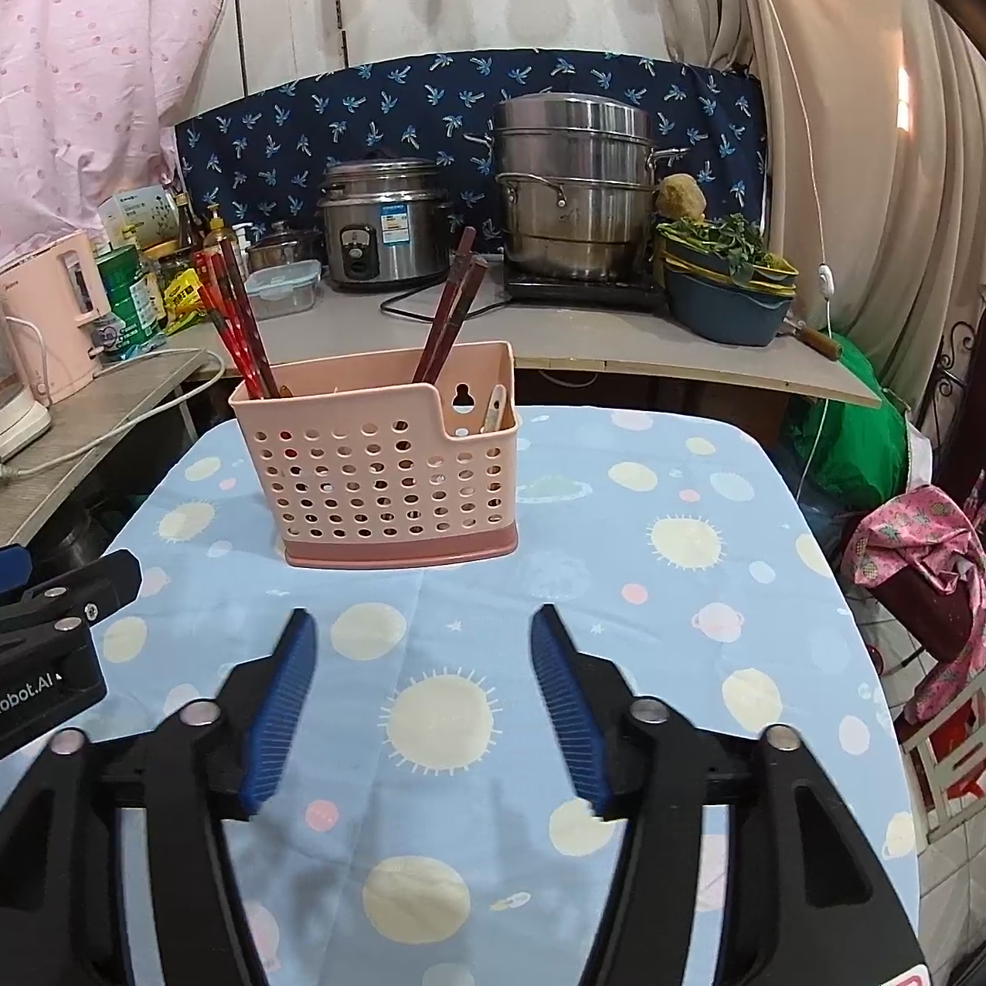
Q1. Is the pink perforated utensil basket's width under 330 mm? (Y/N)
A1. Y

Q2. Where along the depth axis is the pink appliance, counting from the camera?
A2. Maybe 509 mm.

